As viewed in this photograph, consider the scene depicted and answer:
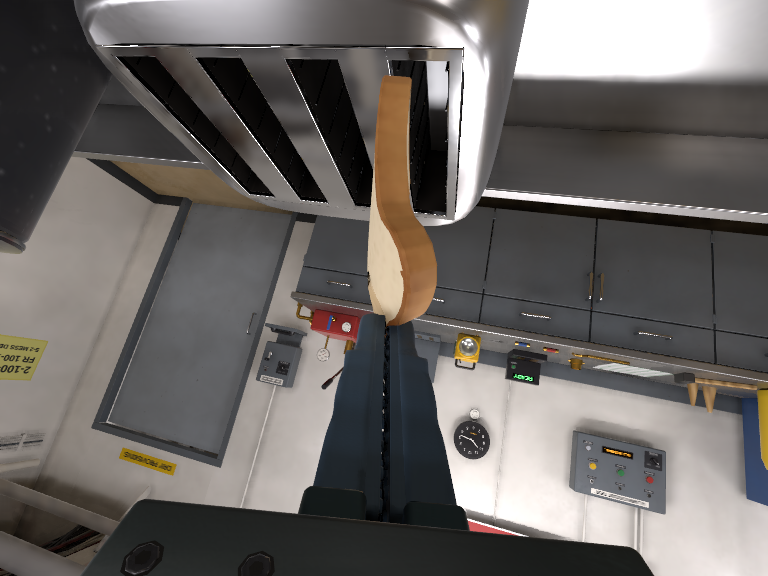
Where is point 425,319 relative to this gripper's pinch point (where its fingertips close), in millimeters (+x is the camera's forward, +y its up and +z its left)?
(1746, -152, -227)

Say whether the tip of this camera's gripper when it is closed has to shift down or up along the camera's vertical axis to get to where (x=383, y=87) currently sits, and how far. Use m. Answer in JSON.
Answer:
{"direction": "up", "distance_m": 0.107}

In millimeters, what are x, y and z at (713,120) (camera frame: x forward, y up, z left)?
(394, 189, -372)

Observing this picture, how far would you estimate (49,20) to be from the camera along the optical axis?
335 millimetres

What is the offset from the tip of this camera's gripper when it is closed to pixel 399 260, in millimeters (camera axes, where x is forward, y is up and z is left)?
(-41, 31, -5)

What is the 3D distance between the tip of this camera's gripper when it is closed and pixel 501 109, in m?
0.168

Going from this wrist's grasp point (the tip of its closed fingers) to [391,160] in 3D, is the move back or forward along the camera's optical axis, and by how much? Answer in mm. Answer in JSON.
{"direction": "back", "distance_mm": 27}

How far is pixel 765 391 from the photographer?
66.83 inches

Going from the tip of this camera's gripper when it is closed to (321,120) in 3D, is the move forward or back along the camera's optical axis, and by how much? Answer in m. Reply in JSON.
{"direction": "forward", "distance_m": 0.091}

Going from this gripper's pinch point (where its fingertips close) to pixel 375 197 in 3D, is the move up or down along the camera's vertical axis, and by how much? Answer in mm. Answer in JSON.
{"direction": "up", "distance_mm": 57}

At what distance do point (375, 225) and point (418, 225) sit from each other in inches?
0.84

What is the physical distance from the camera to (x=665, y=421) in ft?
7.116

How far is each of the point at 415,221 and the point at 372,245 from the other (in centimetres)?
2.6

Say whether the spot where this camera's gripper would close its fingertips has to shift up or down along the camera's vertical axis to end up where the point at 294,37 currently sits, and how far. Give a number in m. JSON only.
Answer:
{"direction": "up", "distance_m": 0.156}

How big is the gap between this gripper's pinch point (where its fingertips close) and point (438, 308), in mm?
1802

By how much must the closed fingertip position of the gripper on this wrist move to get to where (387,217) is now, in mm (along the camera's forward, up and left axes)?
(-35, 47, -1)

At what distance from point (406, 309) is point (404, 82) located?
0.326ft

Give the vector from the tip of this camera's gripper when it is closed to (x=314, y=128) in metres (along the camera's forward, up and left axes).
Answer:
(0.089, 0.138, 0.052)

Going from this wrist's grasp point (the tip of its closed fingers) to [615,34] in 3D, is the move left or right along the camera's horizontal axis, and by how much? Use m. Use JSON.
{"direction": "right", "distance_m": 0.219}

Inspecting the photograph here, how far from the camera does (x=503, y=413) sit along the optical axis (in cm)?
233.2
